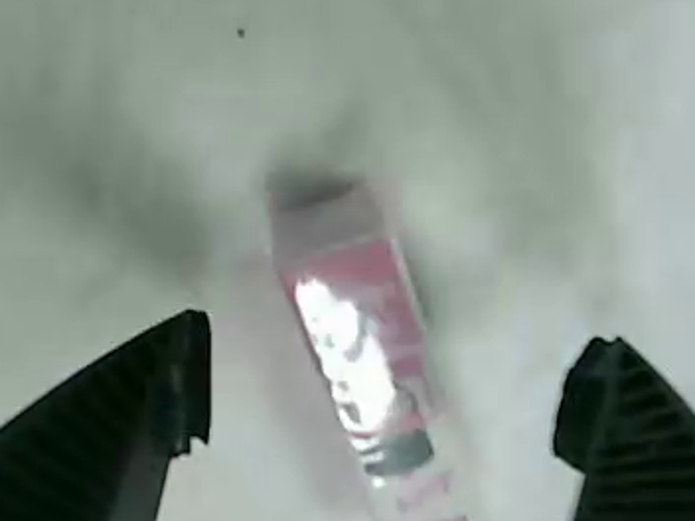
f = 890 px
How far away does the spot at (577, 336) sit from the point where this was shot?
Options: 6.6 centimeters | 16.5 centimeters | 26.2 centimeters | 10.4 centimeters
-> 16.5 centimeters
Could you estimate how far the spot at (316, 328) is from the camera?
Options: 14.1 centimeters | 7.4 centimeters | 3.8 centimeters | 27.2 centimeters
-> 14.1 centimeters
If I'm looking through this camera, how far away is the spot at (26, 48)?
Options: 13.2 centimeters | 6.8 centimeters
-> 13.2 centimeters
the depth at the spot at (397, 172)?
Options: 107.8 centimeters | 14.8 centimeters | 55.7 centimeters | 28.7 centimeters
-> 14.8 centimeters
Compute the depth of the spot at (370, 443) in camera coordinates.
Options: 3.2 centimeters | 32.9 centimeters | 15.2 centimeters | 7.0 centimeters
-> 15.2 centimeters
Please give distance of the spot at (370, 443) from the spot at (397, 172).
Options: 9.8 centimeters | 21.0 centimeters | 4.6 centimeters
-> 4.6 centimeters
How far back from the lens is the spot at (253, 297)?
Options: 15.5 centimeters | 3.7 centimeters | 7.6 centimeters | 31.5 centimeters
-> 15.5 centimeters
